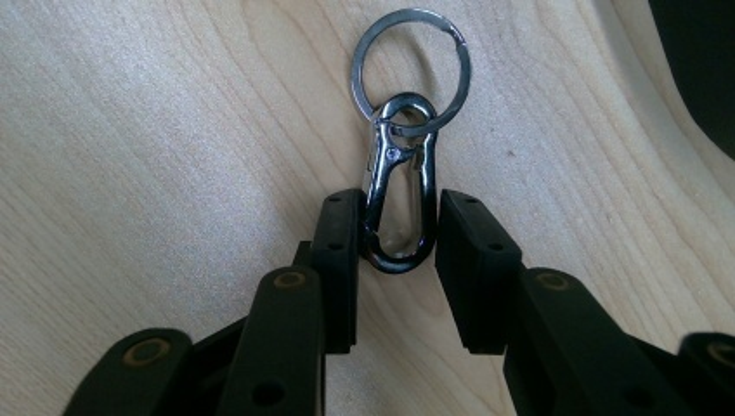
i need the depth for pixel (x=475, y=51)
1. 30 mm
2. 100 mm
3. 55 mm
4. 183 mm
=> 2.
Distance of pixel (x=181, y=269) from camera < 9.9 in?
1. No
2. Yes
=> 2.
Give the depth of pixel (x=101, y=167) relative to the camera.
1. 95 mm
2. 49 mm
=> 1.
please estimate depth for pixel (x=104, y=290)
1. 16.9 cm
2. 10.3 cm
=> 2.
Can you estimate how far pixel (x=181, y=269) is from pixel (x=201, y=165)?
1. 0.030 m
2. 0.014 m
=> 1.
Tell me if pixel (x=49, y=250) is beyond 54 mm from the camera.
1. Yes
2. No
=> 1.
